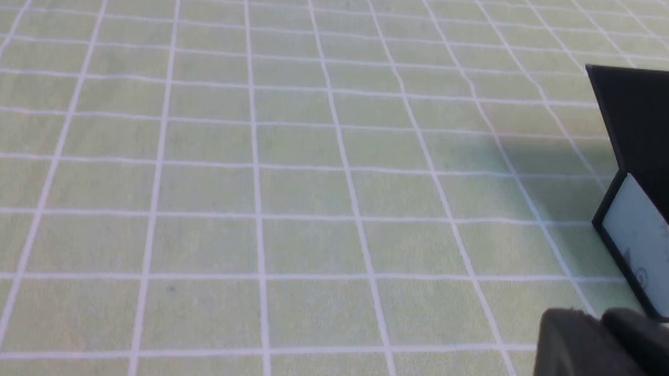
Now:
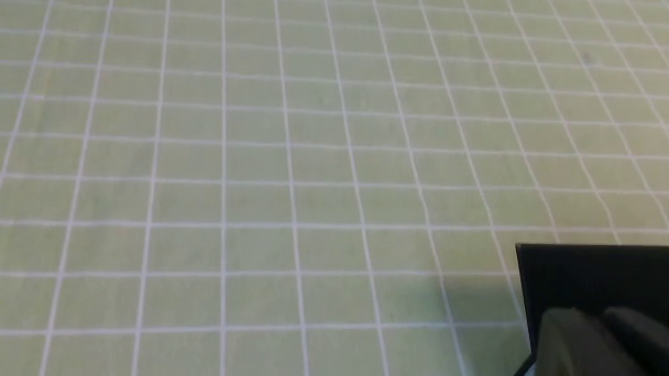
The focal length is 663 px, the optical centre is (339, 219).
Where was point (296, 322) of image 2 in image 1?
[339, 165]
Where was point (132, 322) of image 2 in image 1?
[153, 155]
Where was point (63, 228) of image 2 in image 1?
[74, 79]
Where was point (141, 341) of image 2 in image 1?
[163, 171]
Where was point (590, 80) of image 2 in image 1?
[622, 6]
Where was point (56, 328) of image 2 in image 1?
[64, 155]
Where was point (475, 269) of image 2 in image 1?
[533, 133]
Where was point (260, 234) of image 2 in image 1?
[292, 96]
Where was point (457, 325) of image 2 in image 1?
[521, 176]
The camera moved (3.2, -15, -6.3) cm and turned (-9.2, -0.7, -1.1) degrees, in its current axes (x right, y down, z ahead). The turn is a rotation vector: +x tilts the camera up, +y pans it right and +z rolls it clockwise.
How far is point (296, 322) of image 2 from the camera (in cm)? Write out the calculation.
In image 1: (339, 165)
Lens distortion: small
Corrected for the turn = (339, 165) rotated by (9.2, 0.7, 1.1) degrees = (349, 56)
Parallax in y = 56 - 322 = -266 px
Pixels from centre = 56 - 219 = -163 px
Depth = (focal length · move down - pixels from centre · move ahead) / parallax = (663 · (-15) - (-163) · (-6.3)) / (-266) = (-9945 - 1026.9) / (-266) = -10971.9 / (-266) = 41.2 cm
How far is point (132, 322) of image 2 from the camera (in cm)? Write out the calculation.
In image 1: (153, 155)
Lens distortion: small
Corrected for the turn = (153, 155) rotated by (9.2, 0.7, 1.1) degrees = (159, 42)
Parallax in y = 42 - 322 = -280 px
Pixels from centre = 42 - 219 = -177 px
Depth = (focal length · move down - pixels from centre · move ahead) / parallax = (663 · (-15) - (-177) · (-6.3)) / (-280) = (-9945 - 1115.1) / (-280) = -11060.1 / (-280) = 39.5 cm
